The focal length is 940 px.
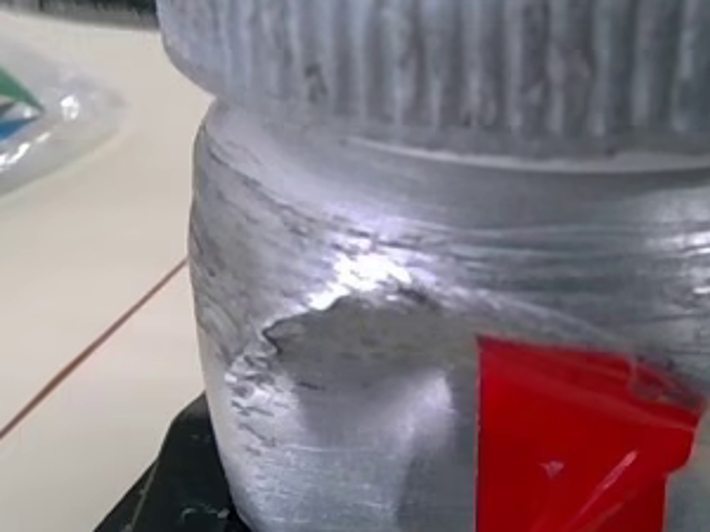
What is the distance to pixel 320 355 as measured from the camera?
57 millimetres

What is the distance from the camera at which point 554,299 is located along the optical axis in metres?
0.05

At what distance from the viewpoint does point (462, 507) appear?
5.5cm

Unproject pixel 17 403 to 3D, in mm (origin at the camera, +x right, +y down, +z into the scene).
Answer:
(-107, 44, 305)

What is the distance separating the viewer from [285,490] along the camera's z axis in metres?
0.06

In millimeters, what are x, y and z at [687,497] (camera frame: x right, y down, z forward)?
(19, 14, 53)

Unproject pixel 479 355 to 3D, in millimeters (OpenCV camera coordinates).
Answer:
(7, 5, 54)

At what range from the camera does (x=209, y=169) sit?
0.204 feet

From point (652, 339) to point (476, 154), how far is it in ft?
0.05

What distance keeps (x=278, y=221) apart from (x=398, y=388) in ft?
0.04

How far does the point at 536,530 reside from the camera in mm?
54

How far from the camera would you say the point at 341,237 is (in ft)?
0.18

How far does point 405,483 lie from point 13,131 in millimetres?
408

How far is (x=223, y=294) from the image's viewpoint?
6.1 cm

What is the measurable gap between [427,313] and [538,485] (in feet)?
0.04

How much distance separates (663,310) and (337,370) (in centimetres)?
2.0

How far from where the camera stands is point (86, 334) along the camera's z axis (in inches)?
13.43
